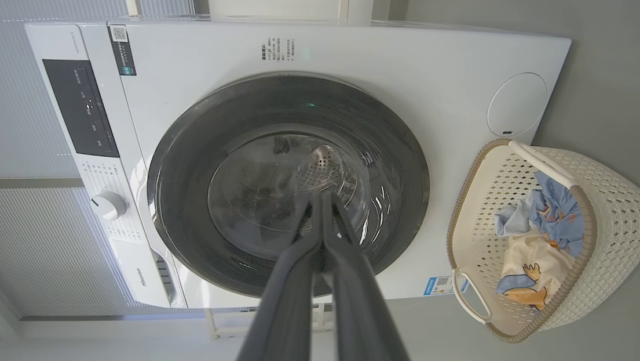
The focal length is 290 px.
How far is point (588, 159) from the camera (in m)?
0.40
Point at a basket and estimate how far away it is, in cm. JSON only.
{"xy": [618, 208], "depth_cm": 30.4}
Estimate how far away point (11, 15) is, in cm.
132.4
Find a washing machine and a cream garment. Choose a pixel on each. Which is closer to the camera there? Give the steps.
Washing machine: pixel (230, 114), depth ≈ 38.9 cm
Cream garment: pixel (536, 267), depth ≈ 43.1 cm
Compare the depths: 38.9 < 43.1
Answer: washing machine
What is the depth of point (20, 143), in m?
1.61
